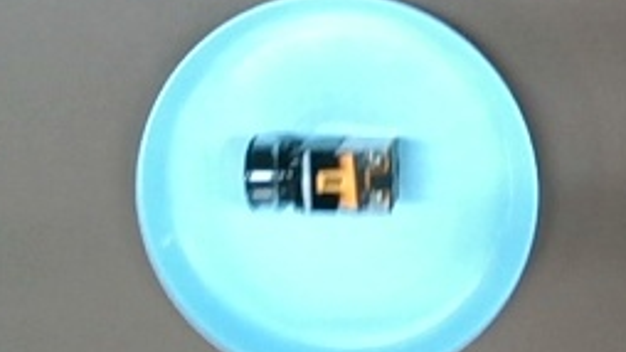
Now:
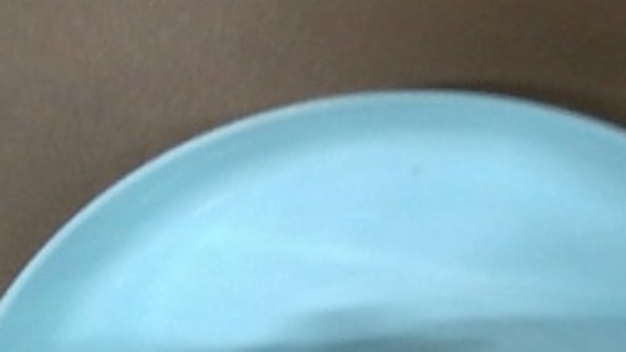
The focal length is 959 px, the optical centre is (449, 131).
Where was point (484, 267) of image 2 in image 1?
[370, 66]
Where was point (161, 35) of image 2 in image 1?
out of view
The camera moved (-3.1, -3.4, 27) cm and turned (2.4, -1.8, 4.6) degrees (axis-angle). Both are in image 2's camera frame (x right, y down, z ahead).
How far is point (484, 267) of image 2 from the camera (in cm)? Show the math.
Same point in image 1: (370, 66)
Lens distortion: small
Without the rotation = (370, 66) rotated by (-2.4, 1.8, -4.6) degrees = (397, 112)
Disparity in y = 112 − 267 = -155 px
Pixels from centre = 112 − 131 = -19 px
Depth = (focal length × move down − pixels from centre × move ahead) ÷ disparity = (959 × (-3.4) − (-19) × 27) ÷ (-155) = (-3260.6 − (-513)) ÷ (-155) = -2747.6 ÷ (-155) = 17.7 cm
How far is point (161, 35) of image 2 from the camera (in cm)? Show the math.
Same point in image 1: out of view, so can't triangulate
Depth by eye ≈ 18.2 cm
